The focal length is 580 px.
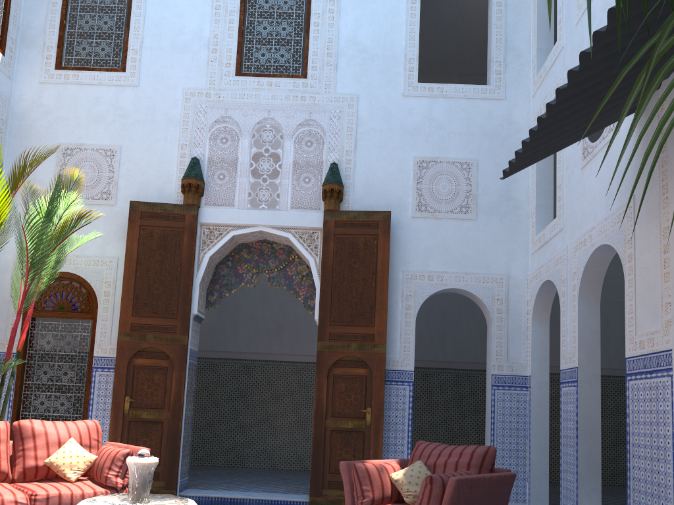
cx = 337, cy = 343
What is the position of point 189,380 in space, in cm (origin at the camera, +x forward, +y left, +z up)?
(490, 126, -31)

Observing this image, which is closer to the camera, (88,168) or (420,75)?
(88,168)

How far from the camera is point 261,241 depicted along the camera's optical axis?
527 cm

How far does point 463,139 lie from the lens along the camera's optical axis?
16.6 feet

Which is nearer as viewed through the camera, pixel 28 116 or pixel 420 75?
pixel 28 116

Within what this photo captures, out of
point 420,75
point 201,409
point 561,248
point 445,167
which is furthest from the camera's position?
point 420,75

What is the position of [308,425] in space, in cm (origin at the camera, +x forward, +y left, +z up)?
(707, 35, -101)

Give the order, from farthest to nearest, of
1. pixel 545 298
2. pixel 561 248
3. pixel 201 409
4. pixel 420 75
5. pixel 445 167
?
pixel 420 75
pixel 201 409
pixel 445 167
pixel 545 298
pixel 561 248

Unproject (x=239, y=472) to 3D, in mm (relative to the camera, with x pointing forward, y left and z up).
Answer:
(6500, 1094, -1455)

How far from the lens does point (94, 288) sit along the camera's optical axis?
195 inches

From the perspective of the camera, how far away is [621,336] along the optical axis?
714 cm

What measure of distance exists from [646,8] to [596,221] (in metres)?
2.29

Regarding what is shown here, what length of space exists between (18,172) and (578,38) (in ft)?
13.5

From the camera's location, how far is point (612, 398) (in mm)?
7055

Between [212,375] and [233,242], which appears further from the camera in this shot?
[212,375]

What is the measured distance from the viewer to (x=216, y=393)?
713 cm

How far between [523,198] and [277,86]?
2.39 metres

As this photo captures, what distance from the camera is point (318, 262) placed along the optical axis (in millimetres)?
4965

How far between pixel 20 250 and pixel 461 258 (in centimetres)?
341

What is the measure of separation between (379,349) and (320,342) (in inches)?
19.5

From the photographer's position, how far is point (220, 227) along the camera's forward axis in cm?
501

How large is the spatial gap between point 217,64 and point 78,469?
370 cm

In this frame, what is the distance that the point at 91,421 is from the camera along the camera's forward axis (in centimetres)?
385
